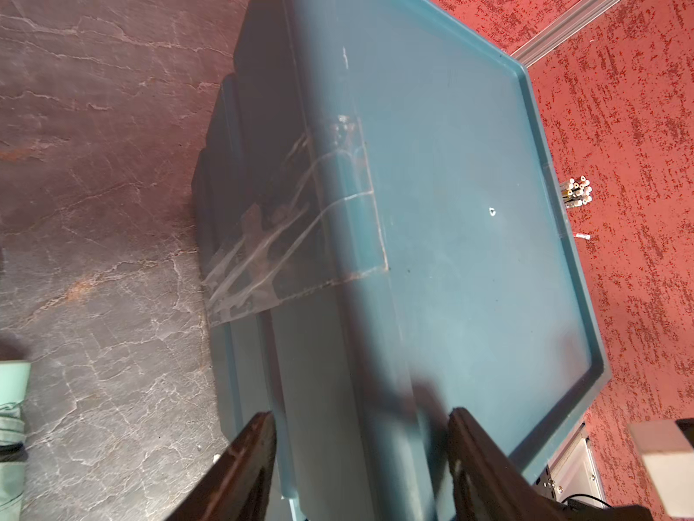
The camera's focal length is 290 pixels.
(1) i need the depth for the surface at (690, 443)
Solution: The camera depth at the surface at (690, 443) is 12.6 cm.
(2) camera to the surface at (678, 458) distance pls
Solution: The camera is separated from the surface at (678, 458) by 12.5 cm.
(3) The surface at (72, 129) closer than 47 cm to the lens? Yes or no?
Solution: Yes.
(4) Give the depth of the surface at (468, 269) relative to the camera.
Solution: From the viewpoint of this photo, the surface at (468, 269) is 12.3 cm away.
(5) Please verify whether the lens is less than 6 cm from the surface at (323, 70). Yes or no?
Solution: No.
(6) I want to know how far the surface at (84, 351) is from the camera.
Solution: The surface at (84, 351) sits 21.7 cm from the camera.
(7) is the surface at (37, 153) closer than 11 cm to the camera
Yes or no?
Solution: No.
